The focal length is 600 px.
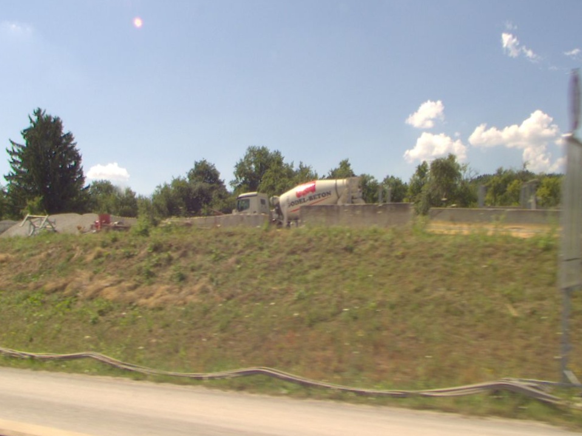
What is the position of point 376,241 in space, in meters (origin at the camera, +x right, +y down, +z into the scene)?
(2.43, 0.65, 17.28)

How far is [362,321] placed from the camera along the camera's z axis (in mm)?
13222

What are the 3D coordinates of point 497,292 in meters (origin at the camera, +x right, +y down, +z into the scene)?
(4.62, 1.63, 13.64)

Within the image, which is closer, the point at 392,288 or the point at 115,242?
the point at 392,288

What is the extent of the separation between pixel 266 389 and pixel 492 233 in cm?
1021

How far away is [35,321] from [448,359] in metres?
11.6

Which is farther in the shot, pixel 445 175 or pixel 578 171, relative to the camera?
pixel 445 175

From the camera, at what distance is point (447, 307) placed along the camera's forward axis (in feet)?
43.8

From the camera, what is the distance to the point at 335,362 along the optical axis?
11489mm

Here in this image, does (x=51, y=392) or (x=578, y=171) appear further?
(x=578, y=171)

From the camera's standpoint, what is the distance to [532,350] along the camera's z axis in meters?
11.2

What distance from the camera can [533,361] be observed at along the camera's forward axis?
10.5 m

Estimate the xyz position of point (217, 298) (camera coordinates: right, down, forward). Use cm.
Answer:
(-205, 215, 1629)

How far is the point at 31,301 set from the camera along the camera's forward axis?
1836 centimetres

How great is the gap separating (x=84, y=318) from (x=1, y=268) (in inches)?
321

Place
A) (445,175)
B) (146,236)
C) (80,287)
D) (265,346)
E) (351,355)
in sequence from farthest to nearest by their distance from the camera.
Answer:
(445,175)
(146,236)
(80,287)
(265,346)
(351,355)

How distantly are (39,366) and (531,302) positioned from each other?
33.6 feet

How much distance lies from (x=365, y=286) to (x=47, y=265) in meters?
12.6

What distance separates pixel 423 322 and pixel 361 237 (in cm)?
526

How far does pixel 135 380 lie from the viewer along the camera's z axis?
973 centimetres

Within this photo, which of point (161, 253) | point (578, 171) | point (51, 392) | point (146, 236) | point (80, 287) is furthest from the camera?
point (146, 236)

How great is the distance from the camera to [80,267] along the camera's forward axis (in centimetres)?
2020

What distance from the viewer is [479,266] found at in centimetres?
1474
